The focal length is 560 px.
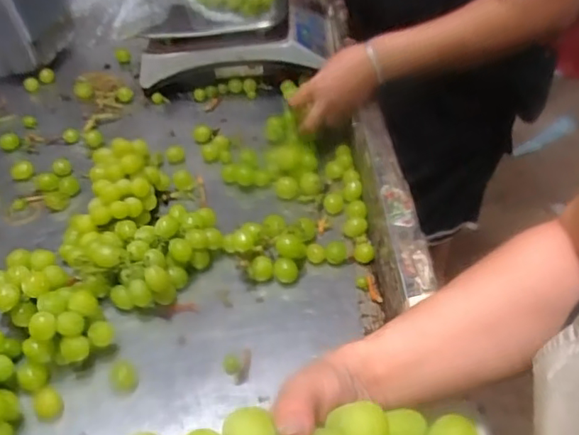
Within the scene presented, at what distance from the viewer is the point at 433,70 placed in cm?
69.4

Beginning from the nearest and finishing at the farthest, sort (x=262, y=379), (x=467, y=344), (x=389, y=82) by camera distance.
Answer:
(x=467, y=344), (x=262, y=379), (x=389, y=82)

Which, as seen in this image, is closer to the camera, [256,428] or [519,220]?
[256,428]

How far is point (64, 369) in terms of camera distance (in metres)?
0.546

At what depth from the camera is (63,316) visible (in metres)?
0.515

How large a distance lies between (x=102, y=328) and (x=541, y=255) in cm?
40.0

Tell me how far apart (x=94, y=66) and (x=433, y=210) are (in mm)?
650

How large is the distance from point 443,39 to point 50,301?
1.697 feet

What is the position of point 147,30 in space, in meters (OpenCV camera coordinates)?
(-0.220, -0.289, 0.863)

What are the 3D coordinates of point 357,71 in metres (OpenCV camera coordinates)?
(0.085, -0.183, 0.700)

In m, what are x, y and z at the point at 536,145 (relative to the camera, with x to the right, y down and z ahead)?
(0.909, -0.265, 2.051)

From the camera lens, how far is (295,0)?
1038 millimetres

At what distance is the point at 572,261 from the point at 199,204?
47.1cm

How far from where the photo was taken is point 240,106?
0.894m

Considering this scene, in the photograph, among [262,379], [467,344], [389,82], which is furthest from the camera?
[389,82]

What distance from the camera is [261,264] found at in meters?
0.613

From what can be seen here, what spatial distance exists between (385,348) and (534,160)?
1906 millimetres

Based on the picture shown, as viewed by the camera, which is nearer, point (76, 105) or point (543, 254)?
point (543, 254)

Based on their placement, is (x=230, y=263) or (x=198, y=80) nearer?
(x=230, y=263)

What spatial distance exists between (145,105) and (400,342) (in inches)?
27.01

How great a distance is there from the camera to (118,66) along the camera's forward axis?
983 mm

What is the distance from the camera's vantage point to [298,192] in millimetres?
727

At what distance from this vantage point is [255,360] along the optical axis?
54.3 cm
